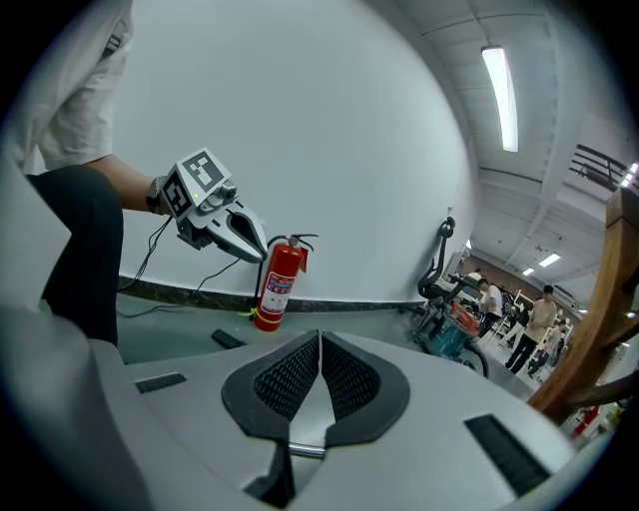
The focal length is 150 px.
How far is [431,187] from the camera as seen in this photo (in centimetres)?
104.1

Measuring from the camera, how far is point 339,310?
1.05 metres

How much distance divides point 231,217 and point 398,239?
1.12m

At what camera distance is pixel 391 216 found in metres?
0.93

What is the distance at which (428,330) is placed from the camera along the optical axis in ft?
3.37

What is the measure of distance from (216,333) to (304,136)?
0.86m

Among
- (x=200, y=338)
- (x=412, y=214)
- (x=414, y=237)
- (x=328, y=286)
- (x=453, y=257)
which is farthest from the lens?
(x=453, y=257)

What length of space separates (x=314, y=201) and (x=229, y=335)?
0.67 meters

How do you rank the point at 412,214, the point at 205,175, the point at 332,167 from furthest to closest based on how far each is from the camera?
the point at 412,214, the point at 332,167, the point at 205,175

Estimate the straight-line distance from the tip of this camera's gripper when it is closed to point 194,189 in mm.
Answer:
223

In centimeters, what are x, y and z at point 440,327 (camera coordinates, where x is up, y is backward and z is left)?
(-54.2, -90.7, -91.3)

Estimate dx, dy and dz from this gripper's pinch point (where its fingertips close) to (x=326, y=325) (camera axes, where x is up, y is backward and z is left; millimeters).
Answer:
(-364, -755, -43)

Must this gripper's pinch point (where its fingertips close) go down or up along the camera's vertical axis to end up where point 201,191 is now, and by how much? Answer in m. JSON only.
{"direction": "up", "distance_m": 0.144}

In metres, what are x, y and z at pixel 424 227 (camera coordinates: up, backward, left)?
(0.270, -1.194, -0.940)

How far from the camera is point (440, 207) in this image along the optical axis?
1.24 meters

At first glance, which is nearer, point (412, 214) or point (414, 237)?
point (412, 214)

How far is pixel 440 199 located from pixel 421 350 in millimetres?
1374

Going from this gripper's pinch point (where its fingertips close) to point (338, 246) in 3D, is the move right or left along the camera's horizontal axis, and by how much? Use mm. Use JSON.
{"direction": "right", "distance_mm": 106}

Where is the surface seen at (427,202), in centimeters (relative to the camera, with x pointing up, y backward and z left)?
(46.6, -108.2, -90.7)

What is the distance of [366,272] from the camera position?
1.03 metres

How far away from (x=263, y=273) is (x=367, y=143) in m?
0.83

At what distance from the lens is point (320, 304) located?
933 millimetres

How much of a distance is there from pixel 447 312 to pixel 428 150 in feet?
4.13

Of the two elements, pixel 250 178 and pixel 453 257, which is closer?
pixel 250 178

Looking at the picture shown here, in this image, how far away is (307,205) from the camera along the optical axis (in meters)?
0.65

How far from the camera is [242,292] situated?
2.123 ft
